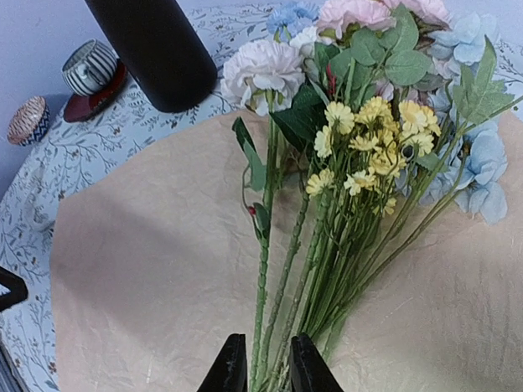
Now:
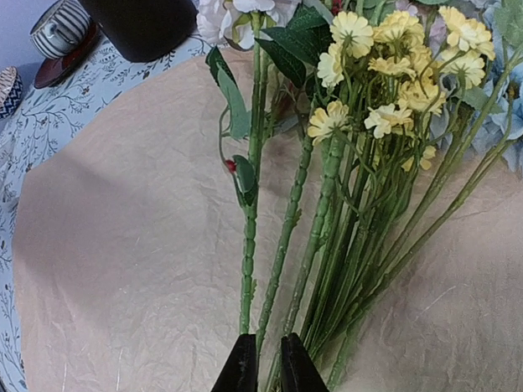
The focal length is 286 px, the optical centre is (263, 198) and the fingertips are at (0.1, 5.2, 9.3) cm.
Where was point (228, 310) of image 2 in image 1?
[245, 315]
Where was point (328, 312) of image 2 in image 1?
[317, 313]
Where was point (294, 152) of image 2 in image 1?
[295, 199]
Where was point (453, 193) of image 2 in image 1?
[411, 230]
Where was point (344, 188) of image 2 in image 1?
[330, 228]
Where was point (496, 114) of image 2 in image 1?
[446, 171]
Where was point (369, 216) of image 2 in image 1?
[346, 247]
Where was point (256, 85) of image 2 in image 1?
[269, 149]
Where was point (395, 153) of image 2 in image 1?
[366, 203]
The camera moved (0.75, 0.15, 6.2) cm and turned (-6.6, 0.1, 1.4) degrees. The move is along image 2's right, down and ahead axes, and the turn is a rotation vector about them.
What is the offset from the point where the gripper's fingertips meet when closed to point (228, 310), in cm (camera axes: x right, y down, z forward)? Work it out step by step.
Same point in image 1: (245, 315)
Lens distortion: too large to triangulate
Depth ≈ 15.5 cm
Right of the camera ≈ -2.0 cm
Down from the camera ≈ 6.4 cm
Offset = (right, down, depth) − fingertips = (-2.0, 6.4, 15.5) − (0.1, 5.2, 9.3) = (-2.1, 1.2, 6.2) cm
Between the fingers? no
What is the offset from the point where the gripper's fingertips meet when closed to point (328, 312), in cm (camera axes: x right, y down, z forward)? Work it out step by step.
Same point in image 1: (317, 313)
Lens distortion: too large to triangulate
Depth ≈ 12.3 cm
Right of the camera ≈ 3.0 cm
Down from the camera ≈ 5.2 cm
Offset = (right, down, depth) − fingertips = (3.0, 5.2, 12.3) − (0.1, 5.2, 9.3) = (2.9, 0.0, 3.0) cm
Between the fingers? no
